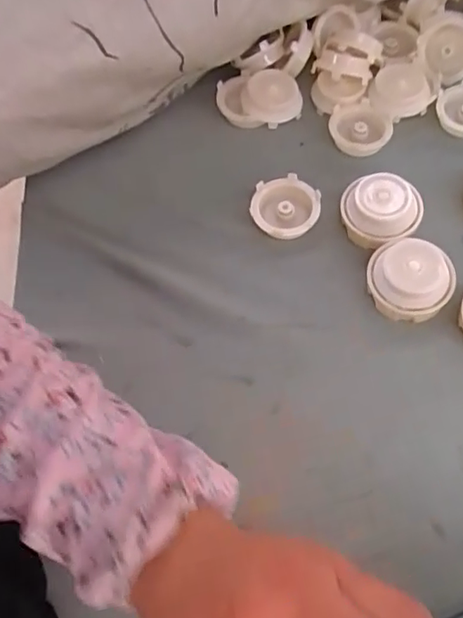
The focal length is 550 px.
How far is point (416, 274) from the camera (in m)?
0.385
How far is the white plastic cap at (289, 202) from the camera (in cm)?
43.8
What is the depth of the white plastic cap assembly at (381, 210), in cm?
42.8
